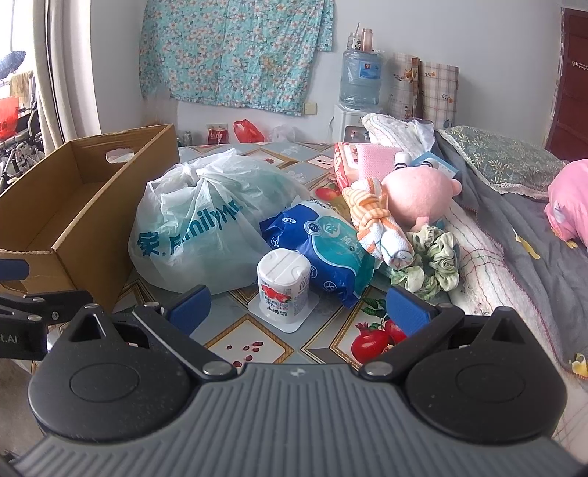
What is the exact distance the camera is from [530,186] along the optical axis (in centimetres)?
45.9

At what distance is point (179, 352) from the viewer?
0.210 ft

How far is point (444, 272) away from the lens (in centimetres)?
27.7

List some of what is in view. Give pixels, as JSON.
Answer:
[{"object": "open cardboard box", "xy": [74, 220]}]

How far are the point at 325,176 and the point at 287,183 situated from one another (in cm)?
16.3

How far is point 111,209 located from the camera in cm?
31.3

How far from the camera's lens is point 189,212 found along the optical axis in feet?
1.03

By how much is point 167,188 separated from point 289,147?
382 millimetres

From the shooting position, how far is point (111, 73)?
1228 millimetres

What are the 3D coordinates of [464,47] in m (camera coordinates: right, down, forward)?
(1.157, -1.316, 1.346)

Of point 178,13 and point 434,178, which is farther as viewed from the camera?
point 178,13

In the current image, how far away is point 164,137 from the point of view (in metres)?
0.48

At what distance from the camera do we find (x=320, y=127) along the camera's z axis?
1830 mm

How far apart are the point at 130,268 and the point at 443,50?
6.810 ft

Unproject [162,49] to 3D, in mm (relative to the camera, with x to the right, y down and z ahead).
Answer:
(-968, -1302, 1448)

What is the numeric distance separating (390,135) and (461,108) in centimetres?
162.4

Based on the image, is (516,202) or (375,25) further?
(375,25)

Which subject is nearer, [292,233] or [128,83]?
[292,233]
